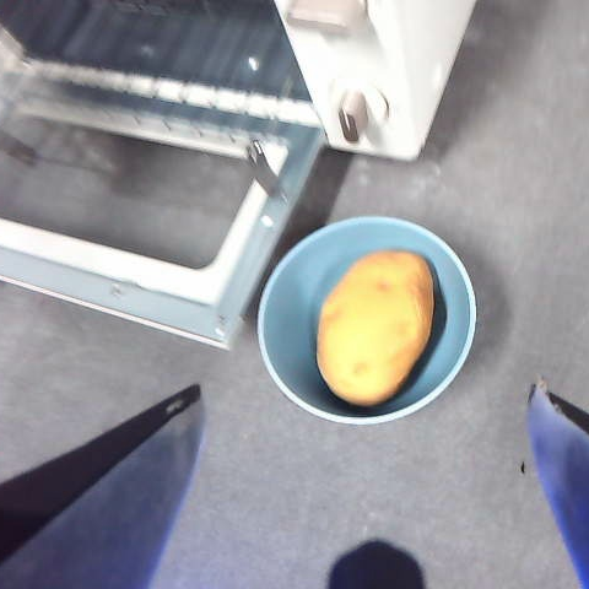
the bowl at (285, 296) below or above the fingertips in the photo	above
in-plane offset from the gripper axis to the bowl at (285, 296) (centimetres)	4.9 left, then 4.9 down
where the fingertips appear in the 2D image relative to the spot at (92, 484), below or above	above
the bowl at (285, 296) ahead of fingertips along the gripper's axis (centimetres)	19.3
